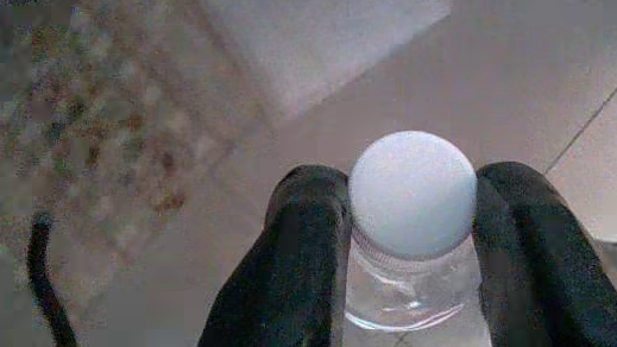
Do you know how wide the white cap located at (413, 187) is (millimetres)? roughly 24 millimetres
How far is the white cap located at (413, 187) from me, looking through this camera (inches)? roughly 3.7 inches
